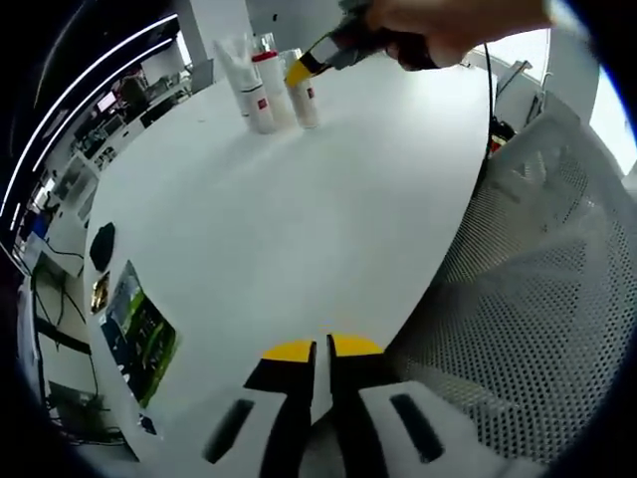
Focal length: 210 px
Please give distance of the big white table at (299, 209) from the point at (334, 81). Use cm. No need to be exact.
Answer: ~46 cm
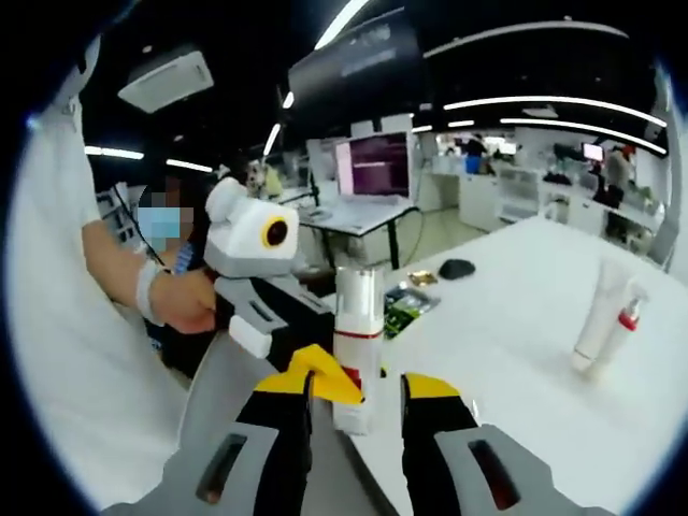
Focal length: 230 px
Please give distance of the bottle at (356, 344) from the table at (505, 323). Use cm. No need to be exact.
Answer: ~37 cm
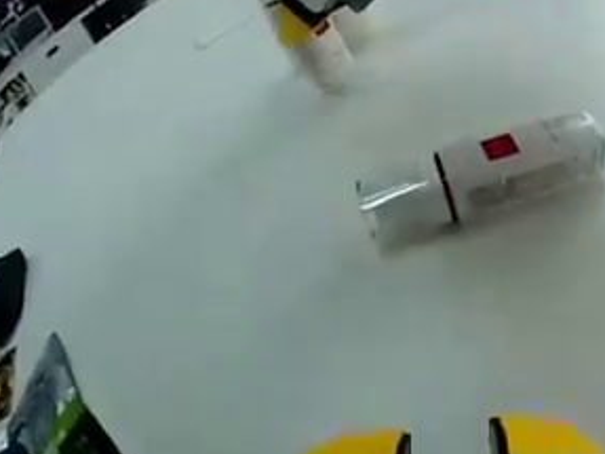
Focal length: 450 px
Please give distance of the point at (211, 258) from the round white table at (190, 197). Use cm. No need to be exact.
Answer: ~7 cm
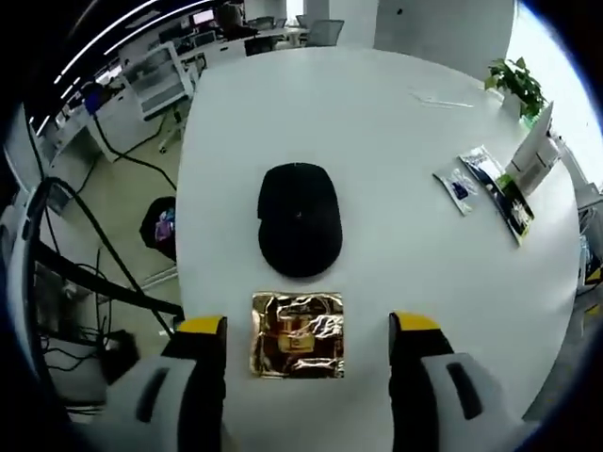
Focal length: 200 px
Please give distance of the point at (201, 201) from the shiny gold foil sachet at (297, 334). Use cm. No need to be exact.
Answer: ~16 cm
